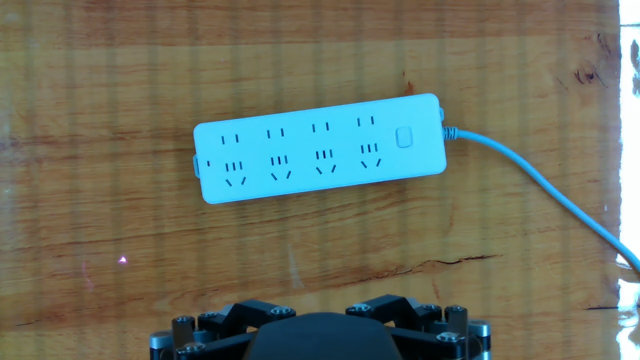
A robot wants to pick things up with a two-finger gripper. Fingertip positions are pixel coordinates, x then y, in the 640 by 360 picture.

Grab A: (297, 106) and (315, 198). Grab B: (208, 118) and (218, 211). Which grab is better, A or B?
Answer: A

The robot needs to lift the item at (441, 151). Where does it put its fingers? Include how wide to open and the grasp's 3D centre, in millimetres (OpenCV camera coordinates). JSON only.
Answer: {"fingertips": [[311, 103], [324, 197]], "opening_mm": 90, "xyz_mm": [-5, -34, 428]}

